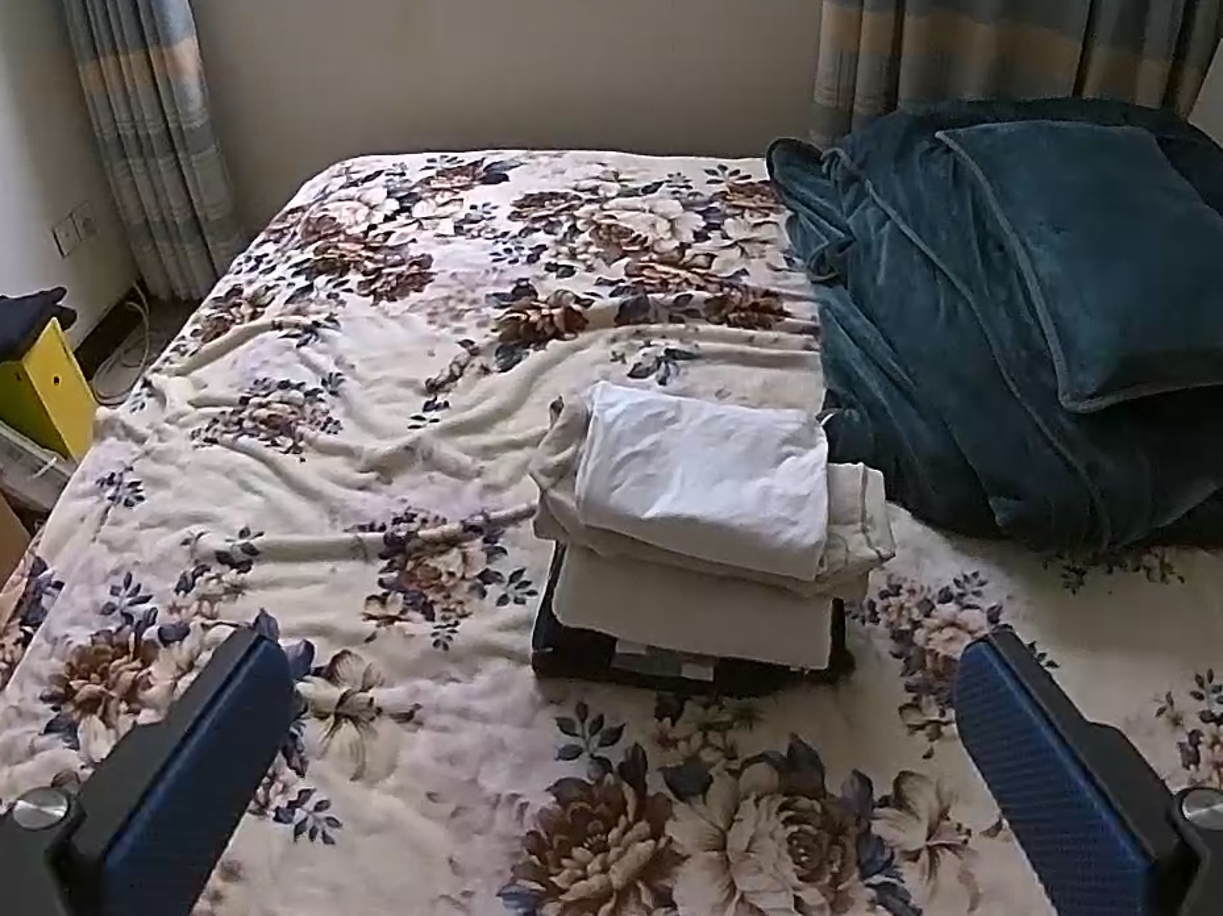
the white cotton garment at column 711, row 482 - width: 21.7 cm
